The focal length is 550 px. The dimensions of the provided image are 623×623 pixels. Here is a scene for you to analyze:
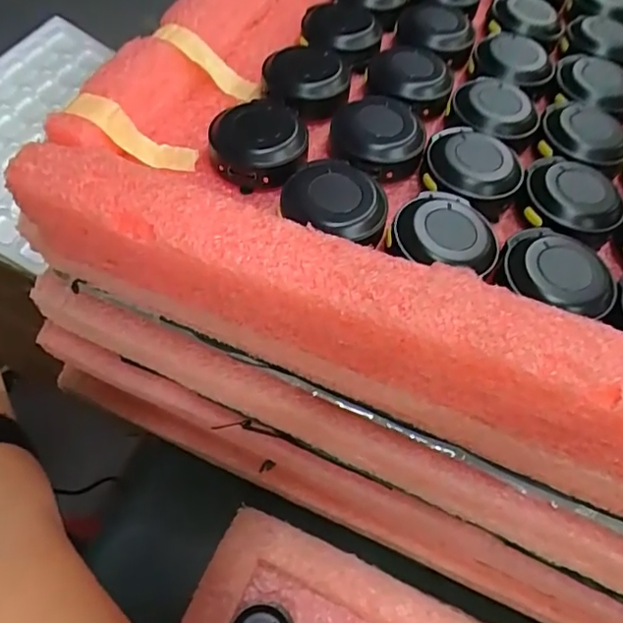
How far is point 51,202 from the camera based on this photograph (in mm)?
138

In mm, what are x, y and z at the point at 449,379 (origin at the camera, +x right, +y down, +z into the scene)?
(34, 17, 136)

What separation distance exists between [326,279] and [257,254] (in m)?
0.02

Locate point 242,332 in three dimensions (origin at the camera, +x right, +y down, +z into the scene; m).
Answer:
(-0.021, 0.006, 0.164)

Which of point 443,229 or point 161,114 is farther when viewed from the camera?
point 161,114

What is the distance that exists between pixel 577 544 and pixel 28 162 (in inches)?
7.70

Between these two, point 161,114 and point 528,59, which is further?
point 528,59

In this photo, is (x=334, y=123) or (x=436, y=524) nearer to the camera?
(x=334, y=123)

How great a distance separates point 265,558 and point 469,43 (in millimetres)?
240

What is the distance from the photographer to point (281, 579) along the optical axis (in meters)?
0.27

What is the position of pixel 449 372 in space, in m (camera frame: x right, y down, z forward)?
(0.033, 0.015, 0.133)

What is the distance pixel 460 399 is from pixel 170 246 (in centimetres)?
8.3

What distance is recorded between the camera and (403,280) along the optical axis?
0.426ft

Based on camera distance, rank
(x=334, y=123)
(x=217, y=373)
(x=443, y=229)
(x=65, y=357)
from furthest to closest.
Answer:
(x=65, y=357), (x=217, y=373), (x=334, y=123), (x=443, y=229)

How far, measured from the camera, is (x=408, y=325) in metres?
0.12

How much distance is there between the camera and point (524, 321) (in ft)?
0.41

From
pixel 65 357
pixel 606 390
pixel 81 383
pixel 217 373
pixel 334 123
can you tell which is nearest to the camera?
pixel 606 390

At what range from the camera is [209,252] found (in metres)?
0.13

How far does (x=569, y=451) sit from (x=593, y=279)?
0.04 m

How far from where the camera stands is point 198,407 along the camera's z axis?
0.22m

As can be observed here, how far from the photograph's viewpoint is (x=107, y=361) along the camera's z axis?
0.23m

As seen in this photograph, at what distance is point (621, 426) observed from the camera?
0.12 m
